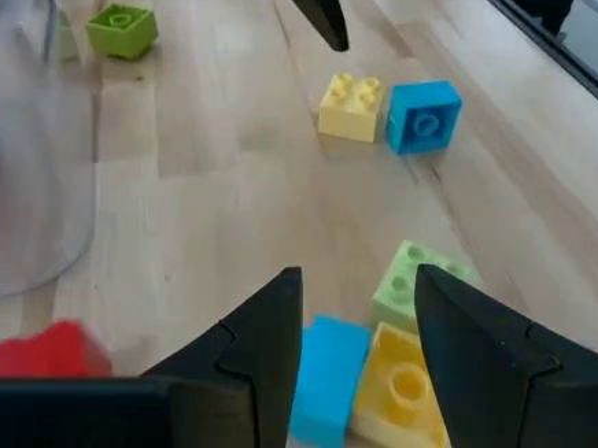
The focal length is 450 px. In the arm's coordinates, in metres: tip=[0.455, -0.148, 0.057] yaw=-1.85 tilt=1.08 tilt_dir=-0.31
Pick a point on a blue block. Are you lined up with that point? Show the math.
Blue block: at (329, 365)
Spot straight below the gripper: (349, 350)
Offset right in the picture ≈ -0.006 m
Offset up in the picture ≈ -0.004 m
Picture right, in the arm's axes = (cos(yaw), sin(yaw)) = (cos(-1.85), sin(-1.85)) = (-0.276, -0.961)
Picture up, in the arm's axes = (-sin(yaw), cos(yaw)) = (0.961, -0.276)
Move = offset right * picture right + offset up * picture up = -0.006 * (-0.276, -0.961) + (-0.004) * (0.961, -0.276) = (-0.002, 0.007) m
Goal = tip + move = (0.455, -0.148) + (-0.002, 0.007) = (0.453, -0.141) m
Length of the move = sqrt((-0.002)^2 + 0.007^2) = 0.007 m
Lined up (within 0.02 m)? 0.007 < 0.02, so yes
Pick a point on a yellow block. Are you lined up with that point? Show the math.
Yellow block: at (401, 387)
Spot straight below the gripper: (349, 350)
Offset right in the picture ≈ 0.017 m
Offset up in the picture ≈ -0.006 m
Picture right, in the arm's axes = (cos(yaw), sin(yaw)) = (cos(-1.85), sin(-1.85)) = (-0.276, -0.961)
Picture up, in the arm's axes = (-sin(yaw), cos(yaw)) = (0.961, -0.276)
Move = offset right * picture right + offset up * picture up = 0.017 * (-0.276, -0.961) + (-0.006) * (0.961, -0.276) = (-0.010, -0.015) m
Goal = tip + move = (0.455, -0.148) + (-0.010, -0.015) = (0.445, -0.163) m
Length of the move = sqrt((-0.010)^2 + (-0.015)^2) = 0.018 m
Lined up (within 0.02 m)? 0.018 < 0.02, so yes
